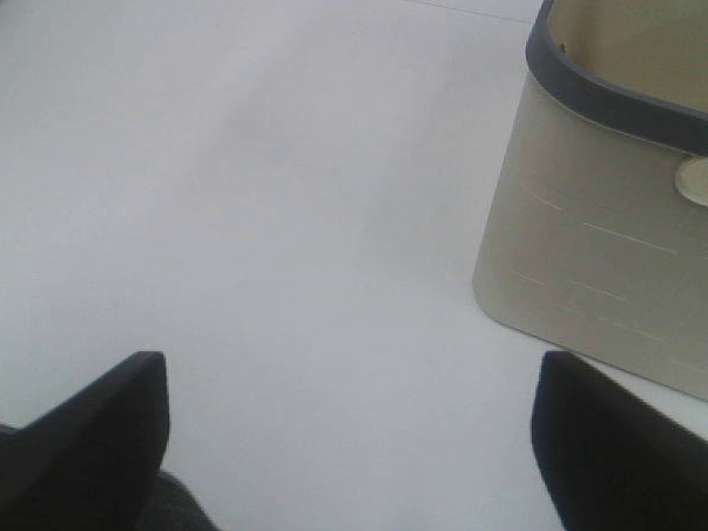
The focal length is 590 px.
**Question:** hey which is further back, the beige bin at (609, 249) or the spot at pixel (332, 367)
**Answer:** The more distant is the spot at pixel (332, 367).

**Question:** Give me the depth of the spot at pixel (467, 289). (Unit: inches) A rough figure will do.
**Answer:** The spot at pixel (467, 289) sits about 17 inches away.

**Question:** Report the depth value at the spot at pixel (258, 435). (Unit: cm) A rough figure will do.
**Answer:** That's 37 centimetres.

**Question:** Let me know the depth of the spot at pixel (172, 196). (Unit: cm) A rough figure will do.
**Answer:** Looks like 48 centimetres.

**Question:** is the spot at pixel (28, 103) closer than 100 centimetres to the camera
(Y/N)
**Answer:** Y.

